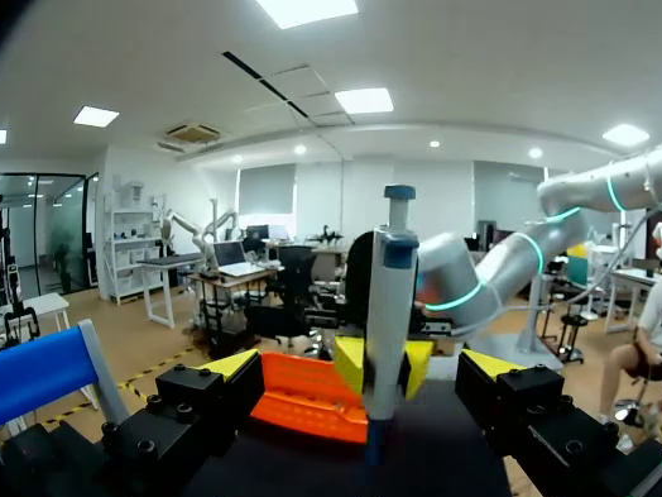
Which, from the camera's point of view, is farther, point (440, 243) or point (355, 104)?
point (355, 104)

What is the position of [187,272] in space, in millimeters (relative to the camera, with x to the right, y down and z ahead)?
(-2681, 425, 4481)

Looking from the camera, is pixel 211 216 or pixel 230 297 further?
pixel 211 216

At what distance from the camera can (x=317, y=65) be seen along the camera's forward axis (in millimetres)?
2051

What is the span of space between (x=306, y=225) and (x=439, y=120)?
346.9 centimetres

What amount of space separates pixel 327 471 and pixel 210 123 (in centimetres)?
406.6

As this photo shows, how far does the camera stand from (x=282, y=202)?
5.908 meters

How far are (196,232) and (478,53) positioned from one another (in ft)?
10.312

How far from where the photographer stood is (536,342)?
1.800 m

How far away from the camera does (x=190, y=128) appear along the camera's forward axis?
3272mm

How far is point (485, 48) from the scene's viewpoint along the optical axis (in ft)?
4.643

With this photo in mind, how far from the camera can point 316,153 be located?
496.6cm

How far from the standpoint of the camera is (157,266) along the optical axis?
2485mm

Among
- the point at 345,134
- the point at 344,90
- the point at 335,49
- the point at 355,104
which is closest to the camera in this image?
the point at 335,49

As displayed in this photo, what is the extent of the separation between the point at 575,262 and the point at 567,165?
3449mm

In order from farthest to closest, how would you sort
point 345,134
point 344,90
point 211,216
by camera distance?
1. point 211,216
2. point 345,134
3. point 344,90

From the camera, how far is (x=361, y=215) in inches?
204.52

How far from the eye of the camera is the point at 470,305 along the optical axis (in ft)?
1.185

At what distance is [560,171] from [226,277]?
629.7cm

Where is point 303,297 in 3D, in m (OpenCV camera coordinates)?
(-0.209, 0.373, 2.010)

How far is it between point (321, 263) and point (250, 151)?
2.445 metres

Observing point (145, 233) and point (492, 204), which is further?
point (492, 204)

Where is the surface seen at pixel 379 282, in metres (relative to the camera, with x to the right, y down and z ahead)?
(0.025, 0.018, 0.138)
